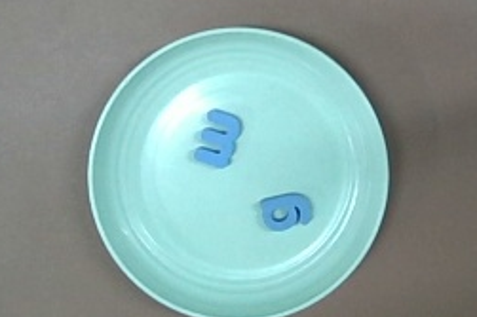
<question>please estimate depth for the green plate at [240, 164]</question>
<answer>51.0 centimetres or so.</answer>
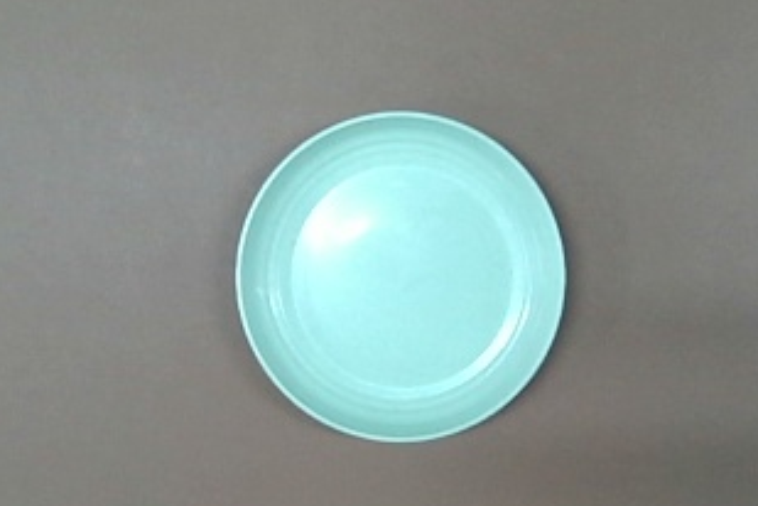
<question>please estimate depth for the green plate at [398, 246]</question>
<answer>59.3 centimetres or so.</answer>
